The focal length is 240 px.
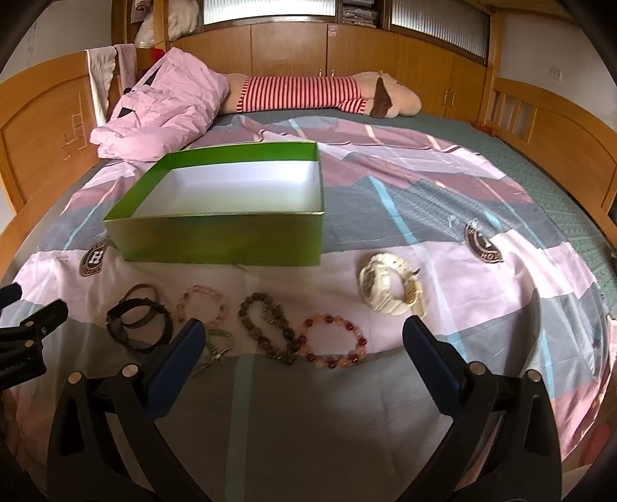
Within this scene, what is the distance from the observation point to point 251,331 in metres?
0.208

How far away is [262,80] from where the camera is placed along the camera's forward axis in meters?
0.838

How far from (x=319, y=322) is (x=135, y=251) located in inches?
9.64

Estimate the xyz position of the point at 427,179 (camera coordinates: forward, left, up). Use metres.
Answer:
(0.394, -0.234, 0.136)

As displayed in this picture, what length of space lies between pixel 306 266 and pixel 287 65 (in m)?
1.182

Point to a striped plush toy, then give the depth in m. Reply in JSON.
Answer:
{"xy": [328, 92], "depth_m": 0.849}

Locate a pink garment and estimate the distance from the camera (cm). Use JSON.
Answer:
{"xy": [162, 112], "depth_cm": 52.3}

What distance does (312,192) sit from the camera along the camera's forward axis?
37.4 centimetres

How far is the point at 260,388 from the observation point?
6.68 inches

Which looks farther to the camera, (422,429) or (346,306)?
(346,306)

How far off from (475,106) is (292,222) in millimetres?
1667

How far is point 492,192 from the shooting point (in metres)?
0.425

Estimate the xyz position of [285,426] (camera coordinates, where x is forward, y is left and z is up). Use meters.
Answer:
(0.147, 0.015, -0.135)

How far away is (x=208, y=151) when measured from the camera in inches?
14.28

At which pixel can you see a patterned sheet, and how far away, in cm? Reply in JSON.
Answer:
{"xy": [481, 290], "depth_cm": 23.4}

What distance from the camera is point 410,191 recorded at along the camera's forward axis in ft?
1.226

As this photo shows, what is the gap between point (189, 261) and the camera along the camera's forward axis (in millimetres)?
264

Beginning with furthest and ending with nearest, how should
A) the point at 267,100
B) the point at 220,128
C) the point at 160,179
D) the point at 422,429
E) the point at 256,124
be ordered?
the point at 267,100
the point at 220,128
the point at 256,124
the point at 160,179
the point at 422,429

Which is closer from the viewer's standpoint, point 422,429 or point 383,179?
point 422,429

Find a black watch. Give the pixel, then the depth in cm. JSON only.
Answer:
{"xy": [135, 328], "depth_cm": 19.8}

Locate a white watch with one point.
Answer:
(390, 285)

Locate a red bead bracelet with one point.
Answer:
(333, 340)

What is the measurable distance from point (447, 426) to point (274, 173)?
425 millimetres
